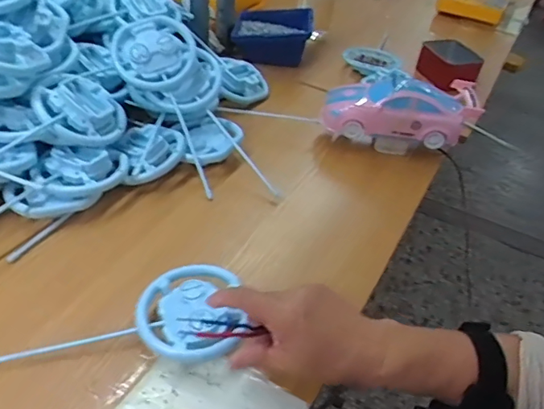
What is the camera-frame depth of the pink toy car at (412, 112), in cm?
69.3
